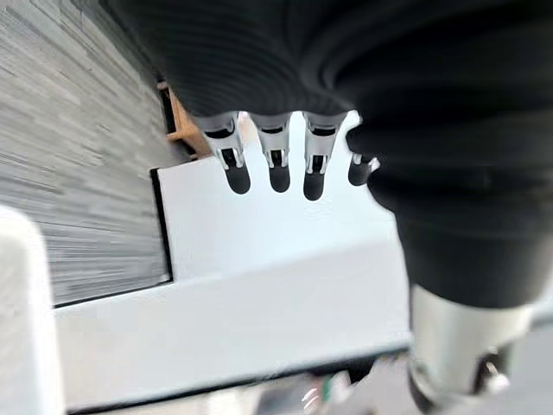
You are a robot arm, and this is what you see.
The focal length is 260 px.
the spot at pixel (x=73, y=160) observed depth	107.0 cm
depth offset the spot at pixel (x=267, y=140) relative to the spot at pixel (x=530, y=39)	11.4 cm
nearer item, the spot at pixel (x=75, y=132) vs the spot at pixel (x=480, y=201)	the spot at pixel (x=480, y=201)
